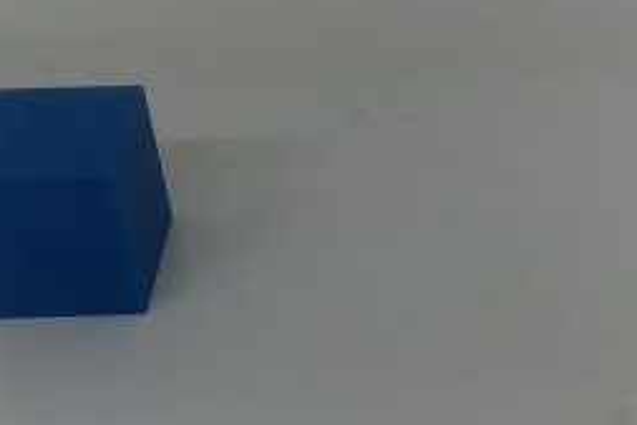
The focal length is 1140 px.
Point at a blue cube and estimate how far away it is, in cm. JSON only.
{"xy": [49, 187], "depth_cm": 31.6}
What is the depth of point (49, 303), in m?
0.35
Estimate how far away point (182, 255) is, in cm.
37.2
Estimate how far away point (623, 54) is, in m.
0.46
